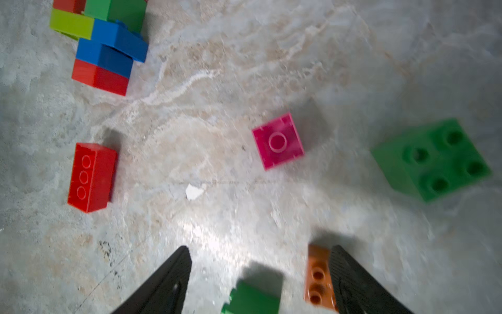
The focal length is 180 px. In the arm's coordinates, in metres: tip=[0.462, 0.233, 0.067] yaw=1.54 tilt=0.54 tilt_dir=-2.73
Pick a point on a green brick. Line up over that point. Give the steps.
Green brick: at (252, 299)
Spot straight below the gripper: (274, 218)
Offset right in the picture ≈ -0.016 m
Offset up in the picture ≈ -0.060 m
Picture right, in the arm's axes = (cos(yaw), sin(yaw)) = (cos(1.54), sin(1.54)) = (0.031, 1.000)
Picture up, in the arm's axes = (-sin(yaw), cos(yaw)) = (-1.000, 0.031)
Move = offset right × picture right + offset up × picture up = -0.016 × (0.031, 1.000) + (-0.060) × (-1.000, 0.031) = (0.060, -0.018) m
New position = tip + move = (0.462, 0.233) + (0.060, -0.018) = (0.522, 0.215) m
Length of the move = √(0.060² + (-0.018)²) = 0.063 m
Lined up to begin with (within 0.02 m)? 0.063 ≥ 0.02, so no
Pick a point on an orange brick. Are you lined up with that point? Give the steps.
Orange brick: at (318, 277)
Spot straight below the gripper: (274, 218)
Offset right in the picture ≈ 0.035 m
Offset up in the picture ≈ -0.029 m
Picture right, in the arm's axes = (cos(yaw), sin(yaw)) = (cos(1.54), sin(1.54)) = (0.031, 1.000)
Picture up, in the arm's axes = (-sin(yaw), cos(yaw)) = (-1.000, 0.031)
Move = offset right × picture right + offset up × picture up = 0.035 × (0.031, 1.000) + (-0.029) × (-1.000, 0.031) = (0.030, 0.034) m
New position = tip + move = (0.462, 0.233) + (0.030, 0.034) = (0.492, 0.267) m
Length of the move = √(0.030² + 0.034²) = 0.045 m
Lined up (within 0.02 m)? 0.045 ≥ 0.02, so no
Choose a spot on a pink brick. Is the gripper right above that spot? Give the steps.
Pink brick: at (277, 141)
Spot straight below the gripper: (274, 218)
Offset right in the picture ≈ 0.005 m
Offset up in the picture ≈ 0.061 m
Picture right, in the arm's axes = (cos(yaw), sin(yaw)) = (cos(1.54), sin(1.54)) = (0.031, 1.000)
Picture up, in the arm's axes = (-sin(yaw), cos(yaw)) = (-1.000, 0.031)
Move = offset right × picture right + offset up × picture up = 0.005 × (0.031, 1.000) + 0.061 × (-1.000, 0.031) = (-0.061, 0.007) m
New position = tip + move = (0.462, 0.233) + (-0.061, 0.007) = (0.401, 0.240) m
Length of the move = √((-0.061)² + 0.007²) = 0.061 m
Lined up (within 0.02 m)? 0.061 ≥ 0.02, so no
